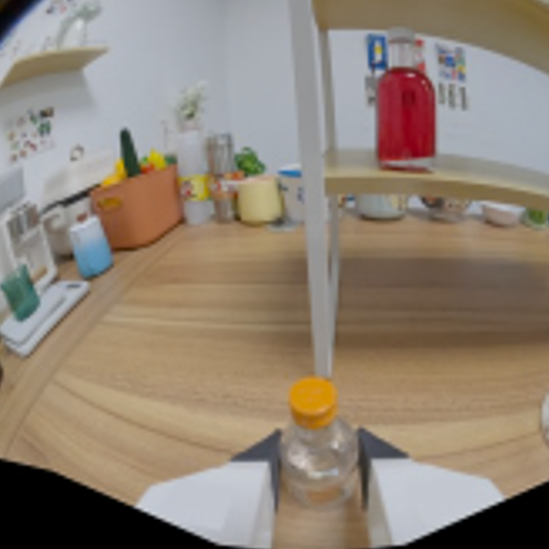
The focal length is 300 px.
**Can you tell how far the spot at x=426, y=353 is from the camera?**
231 mm

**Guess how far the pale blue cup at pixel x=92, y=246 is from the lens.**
469 mm

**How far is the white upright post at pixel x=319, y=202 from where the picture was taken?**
155 mm

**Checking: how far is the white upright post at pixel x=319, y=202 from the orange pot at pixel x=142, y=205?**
497 mm

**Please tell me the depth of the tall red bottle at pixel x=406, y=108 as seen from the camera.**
135 mm

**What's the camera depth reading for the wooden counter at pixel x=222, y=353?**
272 mm

